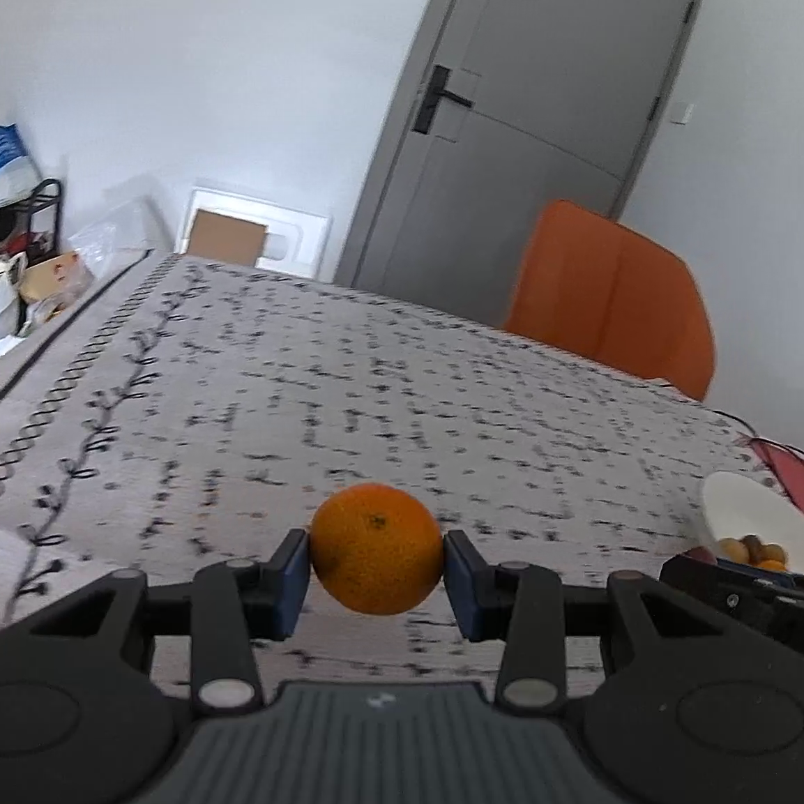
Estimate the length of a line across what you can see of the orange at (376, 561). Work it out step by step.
True span ≈ 3.7 cm
Edges: (376, 483), (376, 614)
Span in the image = 614 - 483 = 131 px
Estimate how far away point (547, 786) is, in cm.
4.3
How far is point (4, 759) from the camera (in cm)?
3.8
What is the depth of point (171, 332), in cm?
32.3
